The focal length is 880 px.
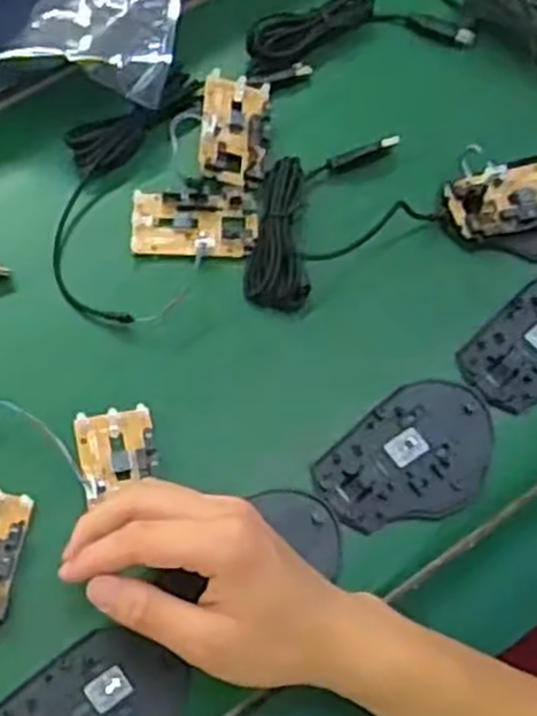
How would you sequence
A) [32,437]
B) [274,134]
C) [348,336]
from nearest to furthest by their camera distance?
[32,437] → [348,336] → [274,134]

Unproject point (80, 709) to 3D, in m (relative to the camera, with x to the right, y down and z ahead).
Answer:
(-0.097, 0.183, 0.436)

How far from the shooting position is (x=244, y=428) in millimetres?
517

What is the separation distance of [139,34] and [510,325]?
298mm

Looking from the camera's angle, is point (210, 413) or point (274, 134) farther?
point (274, 134)

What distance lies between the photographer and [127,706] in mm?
440

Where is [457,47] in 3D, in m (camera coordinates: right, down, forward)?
(0.130, -0.218, 0.677)

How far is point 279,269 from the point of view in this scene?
55.7 centimetres

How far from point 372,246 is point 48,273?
20.4cm

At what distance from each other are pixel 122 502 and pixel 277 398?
0.462 feet

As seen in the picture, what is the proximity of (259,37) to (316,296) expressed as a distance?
0.201 metres

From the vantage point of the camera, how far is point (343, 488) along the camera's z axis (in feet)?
1.668

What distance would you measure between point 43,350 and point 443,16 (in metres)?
0.389

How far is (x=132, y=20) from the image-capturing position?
0.589m

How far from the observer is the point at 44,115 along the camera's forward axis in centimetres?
59.9

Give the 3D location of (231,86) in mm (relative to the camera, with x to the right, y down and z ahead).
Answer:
(-28, -181, 618)

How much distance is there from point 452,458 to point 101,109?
322 mm

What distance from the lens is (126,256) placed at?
56.2cm

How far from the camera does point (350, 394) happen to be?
536 millimetres

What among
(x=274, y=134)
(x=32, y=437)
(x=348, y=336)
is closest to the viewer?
(x=32, y=437)

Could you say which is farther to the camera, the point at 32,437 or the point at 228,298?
the point at 228,298

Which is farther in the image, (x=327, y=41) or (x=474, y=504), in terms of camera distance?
(x=327, y=41)

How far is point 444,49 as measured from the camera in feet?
2.221
